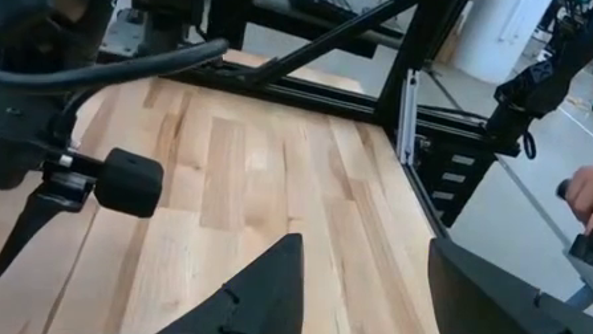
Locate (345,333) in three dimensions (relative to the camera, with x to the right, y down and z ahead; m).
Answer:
(0.041, 0.139, 0.353)

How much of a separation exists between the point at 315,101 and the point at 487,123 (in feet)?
1.137

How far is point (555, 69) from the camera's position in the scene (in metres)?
0.653

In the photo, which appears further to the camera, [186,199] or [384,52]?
[384,52]

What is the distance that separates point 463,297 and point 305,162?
18.68 inches

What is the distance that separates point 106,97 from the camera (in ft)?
1.802

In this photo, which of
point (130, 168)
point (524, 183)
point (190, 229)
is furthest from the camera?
point (524, 183)

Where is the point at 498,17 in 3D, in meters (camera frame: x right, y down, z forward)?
(1.678, -1.244, 3.466)

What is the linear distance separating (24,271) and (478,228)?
201.6 centimetres

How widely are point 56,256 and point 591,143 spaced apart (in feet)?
13.949

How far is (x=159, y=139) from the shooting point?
20.03 inches

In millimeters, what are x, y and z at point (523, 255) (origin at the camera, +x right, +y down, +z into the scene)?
(1074, 417, 1934)

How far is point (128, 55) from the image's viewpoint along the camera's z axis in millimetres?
612

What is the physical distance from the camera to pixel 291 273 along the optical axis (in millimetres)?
83

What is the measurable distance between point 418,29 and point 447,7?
0.166 ft

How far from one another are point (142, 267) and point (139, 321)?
0.052 metres

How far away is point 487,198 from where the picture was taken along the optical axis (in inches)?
89.93

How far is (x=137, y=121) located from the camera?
0.526 meters

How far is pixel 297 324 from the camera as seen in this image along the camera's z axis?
3.68 inches

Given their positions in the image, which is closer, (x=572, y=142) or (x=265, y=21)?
(x=265, y=21)

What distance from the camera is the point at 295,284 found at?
8.6 centimetres

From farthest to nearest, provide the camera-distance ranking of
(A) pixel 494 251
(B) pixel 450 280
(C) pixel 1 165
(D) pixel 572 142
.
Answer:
(D) pixel 572 142 → (A) pixel 494 251 → (C) pixel 1 165 → (B) pixel 450 280

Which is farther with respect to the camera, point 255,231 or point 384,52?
point 384,52
